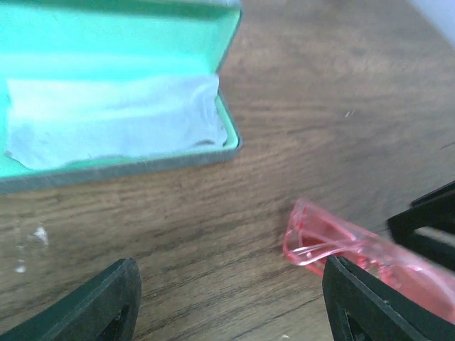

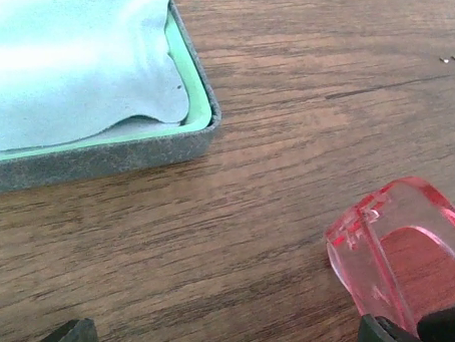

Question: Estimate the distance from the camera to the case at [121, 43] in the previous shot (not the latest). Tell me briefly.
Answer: Somewhere near 178 mm.

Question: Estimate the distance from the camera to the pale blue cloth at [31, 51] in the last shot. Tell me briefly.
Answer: Looks like 129 mm.

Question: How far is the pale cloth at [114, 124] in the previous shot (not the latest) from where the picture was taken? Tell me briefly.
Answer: 185 mm, roughly.

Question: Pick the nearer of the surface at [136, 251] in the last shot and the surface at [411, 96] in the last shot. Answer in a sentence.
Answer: Pretty sure it's the surface at [136, 251] in the last shot.

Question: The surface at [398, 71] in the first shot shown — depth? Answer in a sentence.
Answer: The surface at [398, 71] in the first shot shown sits about 362 mm away.

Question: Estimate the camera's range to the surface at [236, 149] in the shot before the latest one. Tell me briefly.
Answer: 193 mm.

